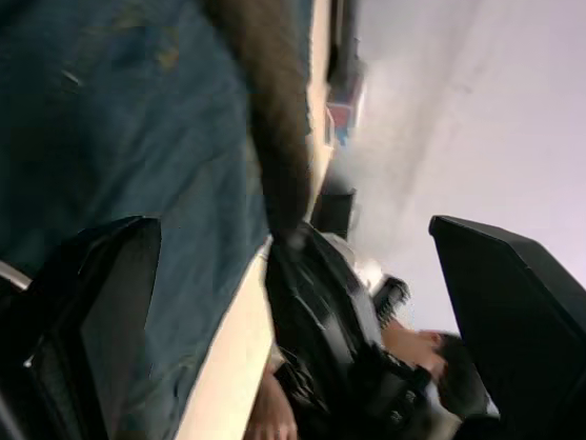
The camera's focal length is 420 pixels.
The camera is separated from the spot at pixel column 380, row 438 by 15 cm.
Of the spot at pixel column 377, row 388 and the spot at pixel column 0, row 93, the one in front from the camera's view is the spot at pixel column 0, row 93.
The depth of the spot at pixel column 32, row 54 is 11 cm.
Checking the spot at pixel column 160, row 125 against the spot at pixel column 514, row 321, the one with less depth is the spot at pixel column 514, row 321.
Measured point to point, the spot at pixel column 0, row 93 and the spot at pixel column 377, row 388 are 15 cm apart.
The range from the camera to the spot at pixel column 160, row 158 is 18 cm.
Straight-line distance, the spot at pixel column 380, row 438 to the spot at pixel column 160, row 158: 14 cm.
